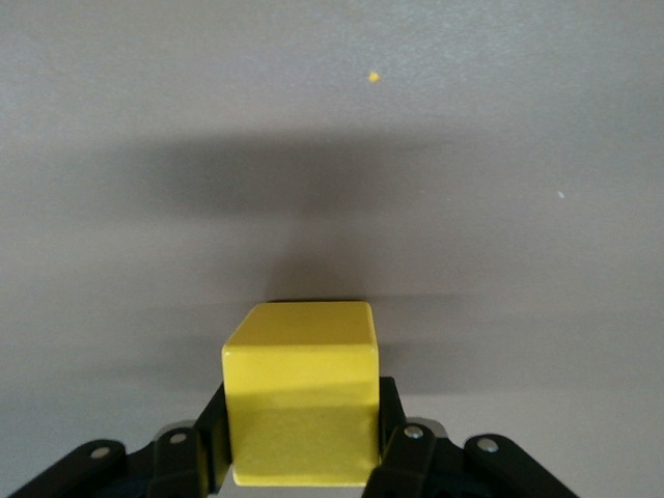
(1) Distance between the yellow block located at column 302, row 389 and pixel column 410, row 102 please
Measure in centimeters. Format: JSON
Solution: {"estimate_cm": 10.7}
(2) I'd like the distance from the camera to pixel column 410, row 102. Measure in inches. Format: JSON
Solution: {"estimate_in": 5.7}
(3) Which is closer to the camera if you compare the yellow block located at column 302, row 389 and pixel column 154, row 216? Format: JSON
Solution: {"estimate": "yellow block located at column 302, row 389"}
